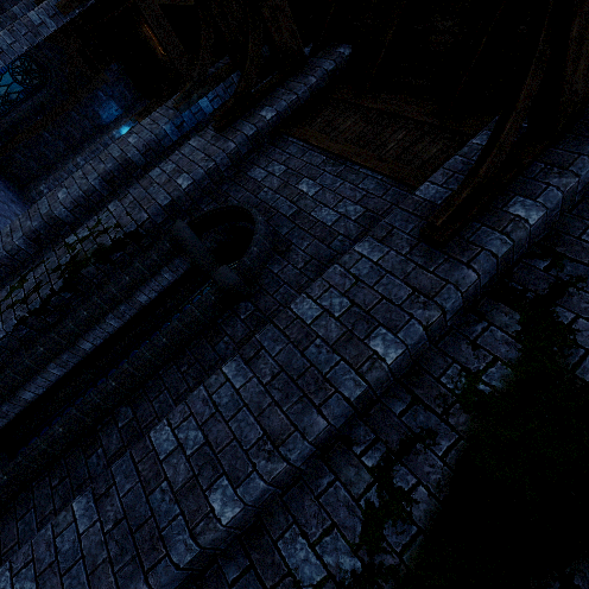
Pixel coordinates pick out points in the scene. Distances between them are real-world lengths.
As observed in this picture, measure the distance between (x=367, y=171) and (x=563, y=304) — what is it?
2.48 meters

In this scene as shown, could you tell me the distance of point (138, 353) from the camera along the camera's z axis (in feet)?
11.9

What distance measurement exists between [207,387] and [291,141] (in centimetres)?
365

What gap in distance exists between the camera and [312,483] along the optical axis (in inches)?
100

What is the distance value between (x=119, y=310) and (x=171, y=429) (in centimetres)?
214

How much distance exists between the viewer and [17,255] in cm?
644

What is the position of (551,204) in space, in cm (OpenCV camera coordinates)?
(192, -66, 275)

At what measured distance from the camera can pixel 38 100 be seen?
56.2 feet

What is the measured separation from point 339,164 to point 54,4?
414 inches

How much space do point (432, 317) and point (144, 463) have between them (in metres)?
2.39

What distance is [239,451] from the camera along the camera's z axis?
2594 millimetres

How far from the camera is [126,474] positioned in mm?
2875

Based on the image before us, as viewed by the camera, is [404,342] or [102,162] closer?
[404,342]

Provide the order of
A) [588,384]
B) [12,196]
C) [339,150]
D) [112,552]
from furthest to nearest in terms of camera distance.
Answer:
[12,196]
[339,150]
[112,552]
[588,384]

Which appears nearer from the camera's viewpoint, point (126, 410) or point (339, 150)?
point (126, 410)

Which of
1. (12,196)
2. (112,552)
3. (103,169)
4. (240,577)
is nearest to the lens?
(240,577)

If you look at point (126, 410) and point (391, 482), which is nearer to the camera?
point (391, 482)

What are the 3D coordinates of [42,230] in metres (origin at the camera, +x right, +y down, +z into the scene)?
(-4.02, -1.00, 6.46)

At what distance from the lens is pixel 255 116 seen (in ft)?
18.0

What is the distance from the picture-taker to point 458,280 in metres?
2.66

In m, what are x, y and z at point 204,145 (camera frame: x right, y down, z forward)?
(-1.25, -2.09, 5.60)

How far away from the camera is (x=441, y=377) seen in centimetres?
260

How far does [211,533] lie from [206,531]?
0.13 feet
